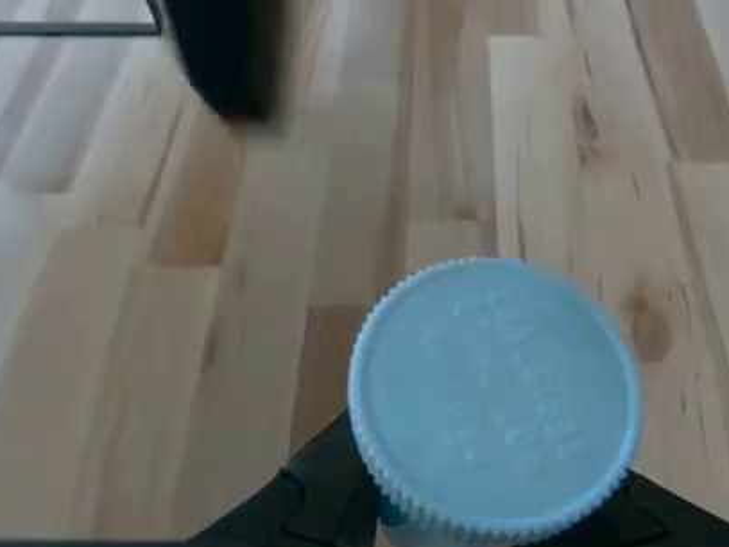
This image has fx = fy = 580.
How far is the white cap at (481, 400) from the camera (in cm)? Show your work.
True size ≈ 3.4 cm
Edge pixels: (350, 400), (640, 400)
Apparent size = 640 − 350 = 290 px
Distance from the camera = focal length × true size ÷ apparent size = 580 × 3.4 ÷ 290 = 6.8 cm
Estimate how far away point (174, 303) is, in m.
0.27
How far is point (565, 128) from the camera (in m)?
0.31
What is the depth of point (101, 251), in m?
0.28
